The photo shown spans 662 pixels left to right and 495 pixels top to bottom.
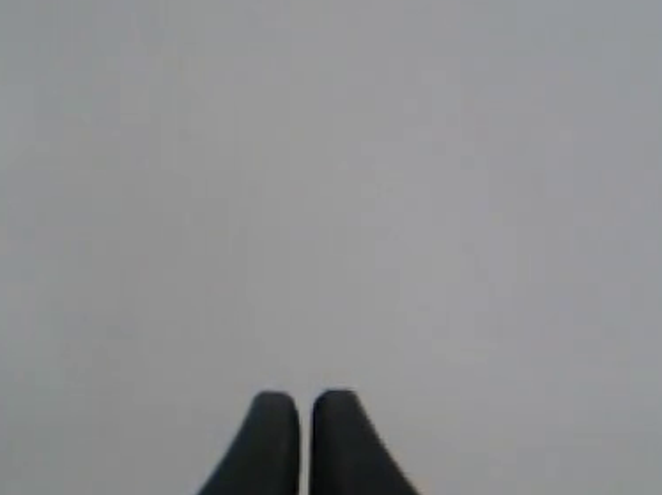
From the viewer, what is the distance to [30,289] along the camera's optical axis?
2.167ft

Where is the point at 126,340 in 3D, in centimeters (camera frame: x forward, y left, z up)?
(67.9, 15.9, -7.2)

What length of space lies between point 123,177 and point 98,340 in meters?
0.13

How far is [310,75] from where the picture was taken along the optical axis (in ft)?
2.06

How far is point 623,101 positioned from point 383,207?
0.19 meters

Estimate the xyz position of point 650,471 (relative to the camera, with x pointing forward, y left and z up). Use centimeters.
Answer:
(74.0, -26.5, -18.5)

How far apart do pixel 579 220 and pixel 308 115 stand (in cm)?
22.3

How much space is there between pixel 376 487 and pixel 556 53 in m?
0.59

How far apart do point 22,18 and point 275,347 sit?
12.02 inches

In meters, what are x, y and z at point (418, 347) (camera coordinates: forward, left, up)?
(0.698, -0.070, -0.079)

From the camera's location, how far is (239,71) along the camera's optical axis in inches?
24.47

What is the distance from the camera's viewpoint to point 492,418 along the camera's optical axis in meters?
0.72

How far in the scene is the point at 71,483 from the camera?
2.335ft

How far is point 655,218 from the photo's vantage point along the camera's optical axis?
676 millimetres

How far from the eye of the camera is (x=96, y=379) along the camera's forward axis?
0.69 metres

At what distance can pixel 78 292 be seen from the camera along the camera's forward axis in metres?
0.66

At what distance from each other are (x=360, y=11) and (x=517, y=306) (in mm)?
260

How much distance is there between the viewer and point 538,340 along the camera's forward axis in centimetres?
70.1
